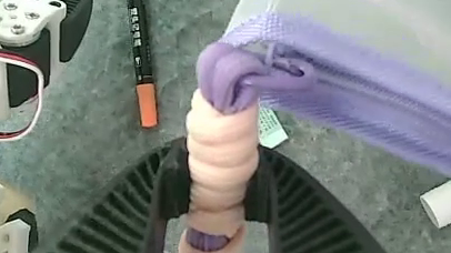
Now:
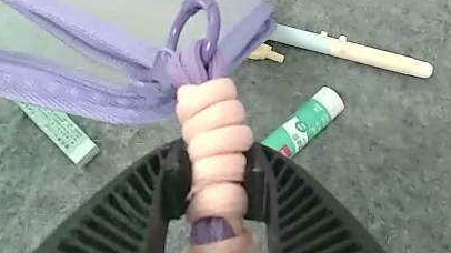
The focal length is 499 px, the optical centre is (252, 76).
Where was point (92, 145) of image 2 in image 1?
[283, 133]
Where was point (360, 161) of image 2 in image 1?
out of view
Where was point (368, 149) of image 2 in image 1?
out of view
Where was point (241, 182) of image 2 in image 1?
moved
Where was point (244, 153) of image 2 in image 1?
moved
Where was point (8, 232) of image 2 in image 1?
hidden
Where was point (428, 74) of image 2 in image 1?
out of view
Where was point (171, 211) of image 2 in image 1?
on the gripper
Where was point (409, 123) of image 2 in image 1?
out of view
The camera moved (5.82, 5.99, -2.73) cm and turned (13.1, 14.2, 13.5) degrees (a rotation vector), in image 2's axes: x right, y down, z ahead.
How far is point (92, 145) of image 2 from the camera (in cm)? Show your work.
Match in image 1: (283, 133)
Lens distortion: small
Corrected for the turn = (283, 133) rotated by (-13.1, -14.2, -13.5) degrees = (185, 260)
Shift in y = 260 − 145 = 115 px
Pixels from centre = 260 − 76 = 184 px
Depth = (focal length × move down − pixels from centre × move ahead) / shift = (499 × 5.99 − 184 × (-2.73)) / 115 = (2989.01 − (-502.32)) / 115 = 3491.33 / 115 = 30.4 cm
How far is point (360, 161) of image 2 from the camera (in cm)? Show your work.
Match in image 1: out of view, so can't triangulate
Estimated depth ≈ 32.7 cm
